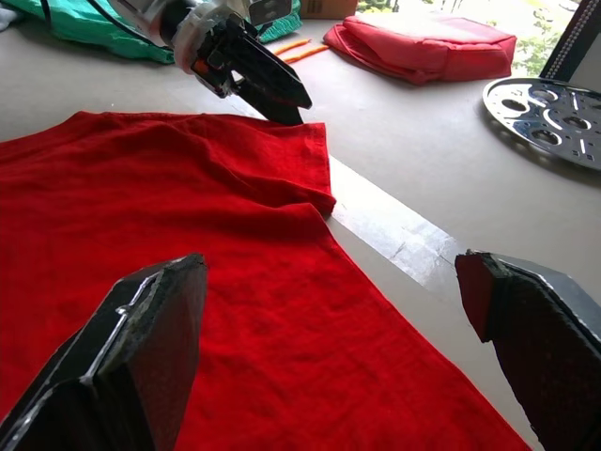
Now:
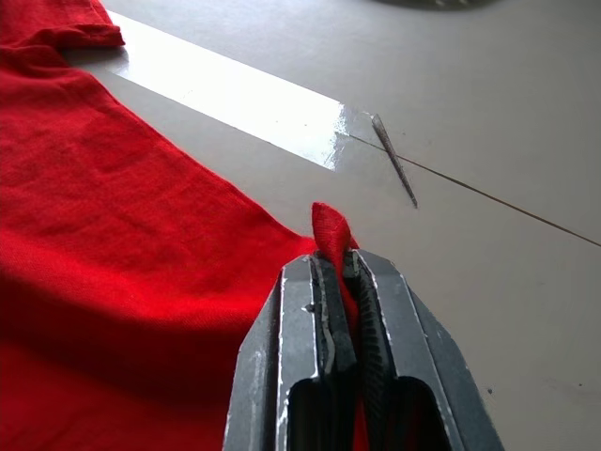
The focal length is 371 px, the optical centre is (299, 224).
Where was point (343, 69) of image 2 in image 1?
[529, 252]
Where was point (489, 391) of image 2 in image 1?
out of view
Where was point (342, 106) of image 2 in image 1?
hidden
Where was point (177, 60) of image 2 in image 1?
[386, 215]
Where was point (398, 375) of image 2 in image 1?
on the gripper
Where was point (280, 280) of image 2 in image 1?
on the gripper
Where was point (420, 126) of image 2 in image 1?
out of view
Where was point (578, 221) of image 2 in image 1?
out of view
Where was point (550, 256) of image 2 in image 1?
out of view
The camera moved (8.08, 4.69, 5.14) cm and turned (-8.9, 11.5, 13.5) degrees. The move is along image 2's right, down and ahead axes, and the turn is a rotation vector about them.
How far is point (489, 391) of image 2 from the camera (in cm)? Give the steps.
Match in image 1: out of view, so can't triangulate
Depth by eye ≈ 12.7 cm
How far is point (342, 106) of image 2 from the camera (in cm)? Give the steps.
Match in image 1: hidden, so can't triangulate
Depth by eye ≈ 22.5 cm
